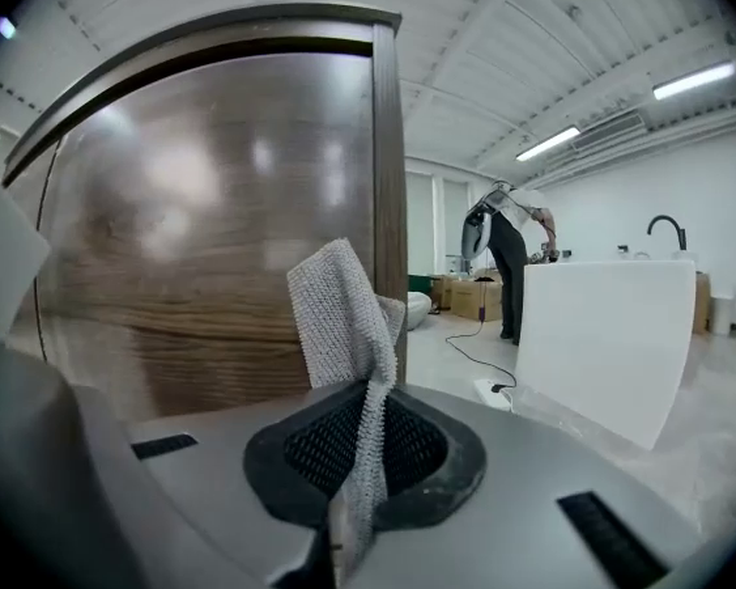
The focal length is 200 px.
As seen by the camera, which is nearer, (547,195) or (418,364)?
(418,364)

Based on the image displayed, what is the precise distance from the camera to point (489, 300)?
2.068 metres

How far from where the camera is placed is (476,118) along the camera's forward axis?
203.4 centimetres

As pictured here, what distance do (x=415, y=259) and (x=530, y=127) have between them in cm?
287.6

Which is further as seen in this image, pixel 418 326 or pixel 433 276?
pixel 433 276

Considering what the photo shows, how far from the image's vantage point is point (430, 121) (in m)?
2.264

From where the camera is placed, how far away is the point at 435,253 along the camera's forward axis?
340.4 cm

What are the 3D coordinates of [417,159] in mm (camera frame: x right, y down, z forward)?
(907, -2480, 3103)

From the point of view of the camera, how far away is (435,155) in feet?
10.018

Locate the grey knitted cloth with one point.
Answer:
(341, 318)

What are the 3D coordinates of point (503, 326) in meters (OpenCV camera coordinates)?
(1.146, 0.284, 1.468)

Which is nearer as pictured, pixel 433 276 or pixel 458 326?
pixel 458 326

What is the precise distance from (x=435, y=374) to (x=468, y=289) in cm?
160.7

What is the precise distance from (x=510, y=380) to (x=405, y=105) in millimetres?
3259

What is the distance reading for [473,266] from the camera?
11.851 feet

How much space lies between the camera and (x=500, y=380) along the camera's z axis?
85.1cm

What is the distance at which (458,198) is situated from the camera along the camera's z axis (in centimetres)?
348.1

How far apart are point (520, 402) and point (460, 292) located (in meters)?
1.892
